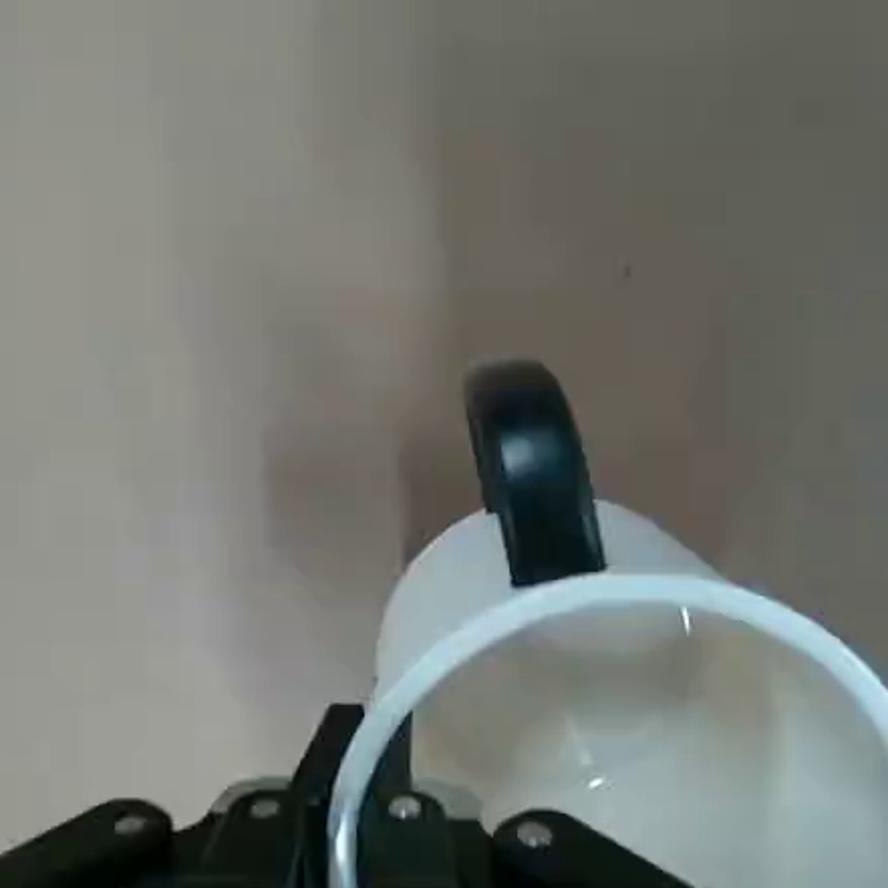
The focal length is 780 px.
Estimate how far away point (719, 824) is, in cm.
16.5
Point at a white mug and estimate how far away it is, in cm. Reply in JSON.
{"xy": [667, 746], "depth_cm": 18.4}
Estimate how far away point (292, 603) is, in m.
0.239
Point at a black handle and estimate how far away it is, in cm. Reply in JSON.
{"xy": [532, 474], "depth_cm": 12.0}
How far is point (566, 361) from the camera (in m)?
0.221
